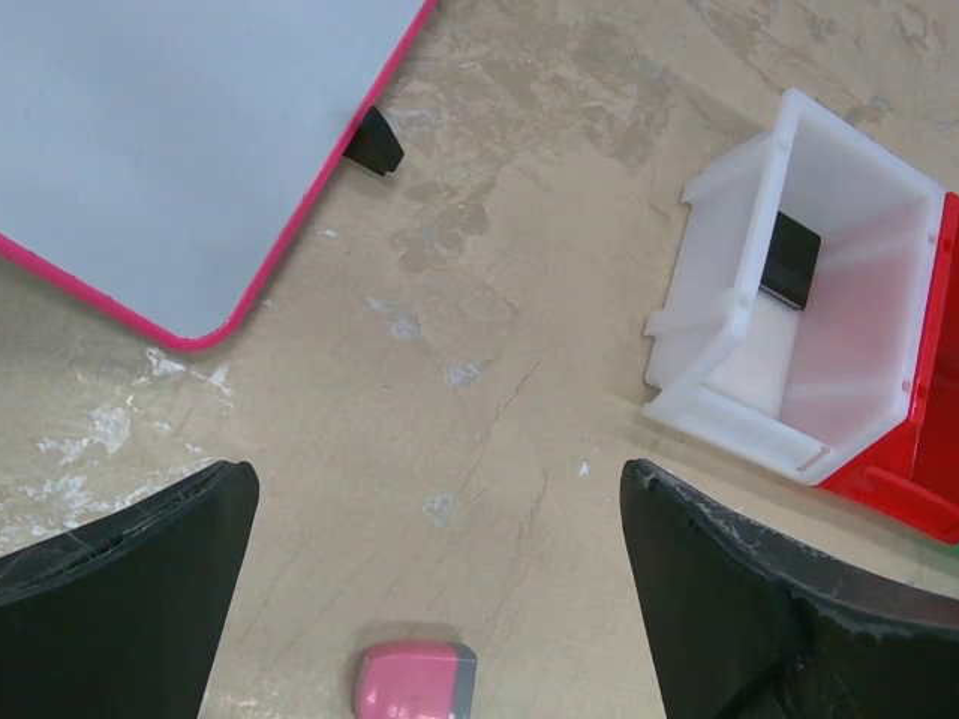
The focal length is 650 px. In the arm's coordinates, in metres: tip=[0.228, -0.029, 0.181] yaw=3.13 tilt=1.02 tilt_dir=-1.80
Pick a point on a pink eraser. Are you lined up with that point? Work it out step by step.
Pink eraser: at (417, 682)
Going straight down, the gripper lands at: (331, 469)
Error right in the picture ≈ 0.038 m
Error up in the picture ≈ -0.096 m
Picture right, in the arm's axes = (cos(yaw), sin(yaw)) = (cos(3.13), sin(3.13)) = (-1.000, 0.012)
Picture up, in the arm's axes = (-sin(yaw), cos(yaw)) = (-0.012, -1.000)
Move = error right × picture right + error up × picture up = 0.038 × (-1.000, 0.012) + (-0.096) × (-0.012, -1.000) = (-0.037, 0.096) m
Goal = tip + move = (0.228, -0.029) + (-0.037, 0.096) = (0.191, 0.067) m
Distance to move = √((-0.037)² + 0.096²) = 0.103 m
Lined up (within 0.02 m)? 0.103 ≥ 0.02, so no
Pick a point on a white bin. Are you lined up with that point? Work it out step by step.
White bin: at (782, 381)
Going straight down, the gripper lands at: (331, 469)
Error right in the picture ≈ 0.281 m
Error up in the picture ≈ 0.054 m
Picture right, in the arm's axes = (cos(yaw), sin(yaw)) = (cos(3.13), sin(3.13)) = (-1.000, 0.012)
Picture up, in the arm's axes = (-sin(yaw), cos(yaw)) = (-0.012, -1.000)
Move = error right × picture right + error up × picture up = 0.281 × (-1.000, 0.012) + 0.054 × (-0.012, -1.000) = (-0.282, -0.051) m
Goal = tip + move = (0.228, -0.029) + (-0.282, -0.051) = (-0.054, -0.080) m
Distance to move = √((-0.282)² + (-0.051)²) = 0.287 m
Lined up (within 0.02 m)? 0.287 ≥ 0.02, so no
